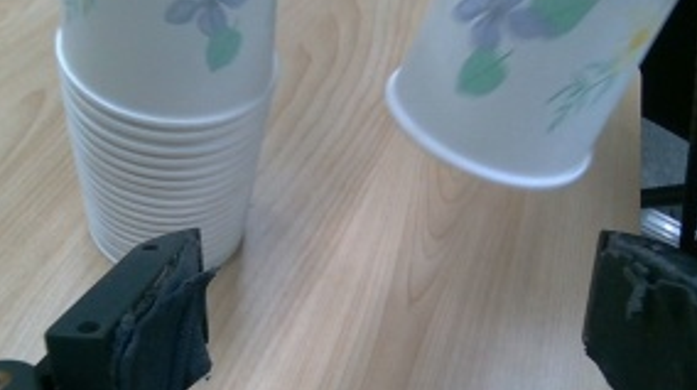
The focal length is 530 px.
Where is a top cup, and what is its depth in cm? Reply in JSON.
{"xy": [168, 20], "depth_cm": 14.2}
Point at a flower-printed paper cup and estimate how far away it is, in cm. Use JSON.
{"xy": [506, 82], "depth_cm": 14.1}
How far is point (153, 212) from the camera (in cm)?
20.0
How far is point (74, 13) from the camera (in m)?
0.149
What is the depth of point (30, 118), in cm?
26.9
